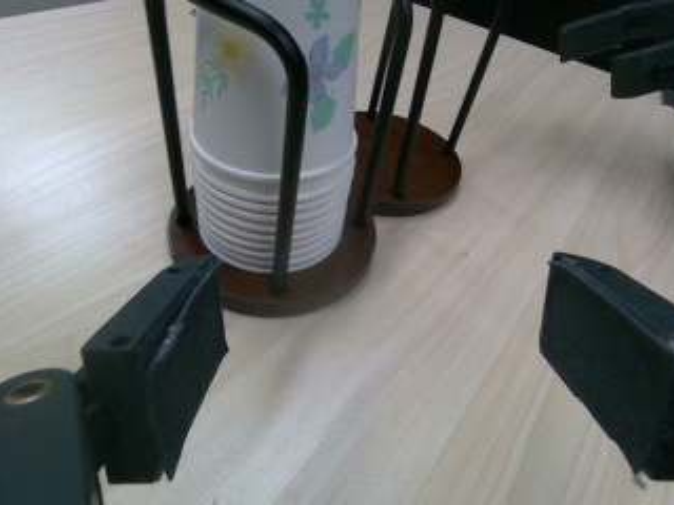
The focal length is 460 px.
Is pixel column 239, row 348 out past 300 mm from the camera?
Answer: No.
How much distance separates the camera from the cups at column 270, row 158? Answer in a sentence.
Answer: The depth is 172 mm.
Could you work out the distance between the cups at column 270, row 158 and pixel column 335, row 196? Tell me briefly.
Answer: Close to 38 mm.
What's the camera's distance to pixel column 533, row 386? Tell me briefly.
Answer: Depth: 201 mm.
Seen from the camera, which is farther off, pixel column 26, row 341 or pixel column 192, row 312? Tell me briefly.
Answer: Probably pixel column 26, row 341.
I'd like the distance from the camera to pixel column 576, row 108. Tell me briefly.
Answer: 419 mm from the camera.
